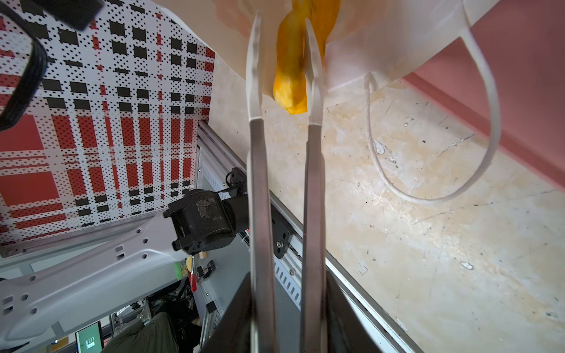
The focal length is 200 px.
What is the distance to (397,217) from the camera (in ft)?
0.699

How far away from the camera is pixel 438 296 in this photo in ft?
0.641

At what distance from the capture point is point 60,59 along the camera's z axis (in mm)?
348

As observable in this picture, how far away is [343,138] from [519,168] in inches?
5.79

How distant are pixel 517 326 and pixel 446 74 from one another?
0.657 feet

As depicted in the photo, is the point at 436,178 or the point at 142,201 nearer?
the point at 436,178

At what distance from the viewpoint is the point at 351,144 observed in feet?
0.787

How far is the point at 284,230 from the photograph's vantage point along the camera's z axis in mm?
337

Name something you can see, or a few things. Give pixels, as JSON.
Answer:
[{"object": "soft cord handle", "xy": [495, 118]}]

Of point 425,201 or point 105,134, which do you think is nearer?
point 425,201

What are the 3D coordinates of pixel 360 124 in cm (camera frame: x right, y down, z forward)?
(8.6, -5.2, 22.9)

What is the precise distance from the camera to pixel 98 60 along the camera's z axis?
0.377 meters

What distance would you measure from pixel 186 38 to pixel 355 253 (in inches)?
21.04

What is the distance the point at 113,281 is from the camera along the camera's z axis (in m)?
0.259

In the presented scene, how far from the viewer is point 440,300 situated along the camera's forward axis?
194 mm

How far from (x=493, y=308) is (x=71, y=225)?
2.536 feet

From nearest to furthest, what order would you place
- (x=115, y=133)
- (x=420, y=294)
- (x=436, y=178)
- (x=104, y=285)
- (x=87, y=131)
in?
(x=436, y=178), (x=420, y=294), (x=104, y=285), (x=87, y=131), (x=115, y=133)

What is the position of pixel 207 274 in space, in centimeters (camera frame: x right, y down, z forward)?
(-25.2, 30.3, 63.0)
